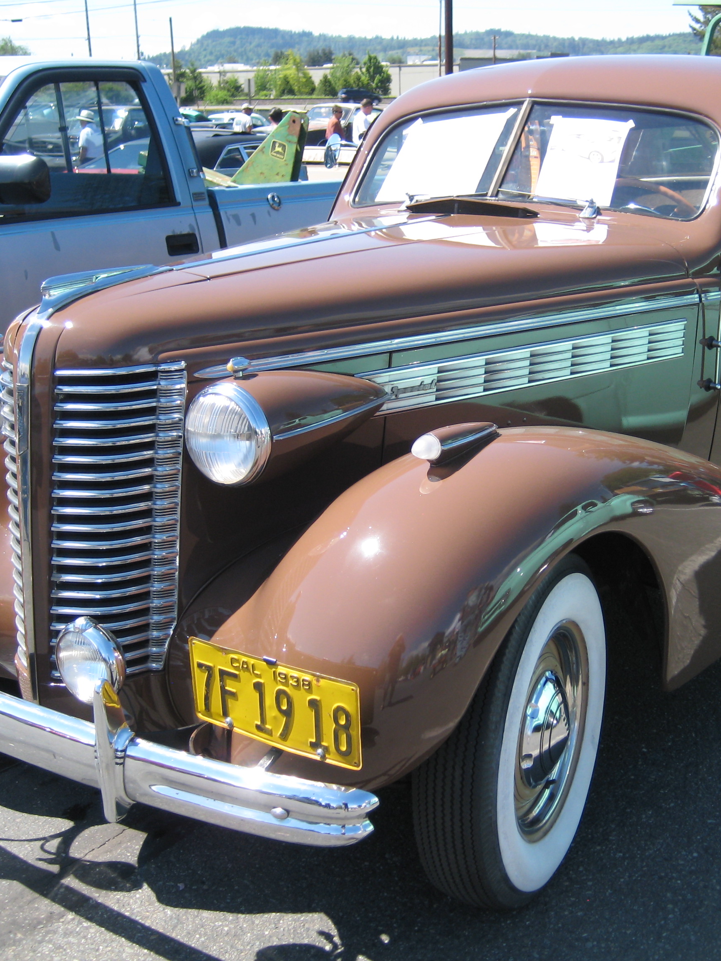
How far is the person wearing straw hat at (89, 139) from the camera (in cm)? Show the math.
Opposite edges: (89, 110), (92, 168)
Real span ≈ 28.7 cm
Apparent span = √((92 − 89)² + (168 − 110)²) = 58 px
Focal length ≈ 1040 px
Distance from the camera = focal length × real span / apparent span = 1040 × 28.7 / 58 = 514.6 cm
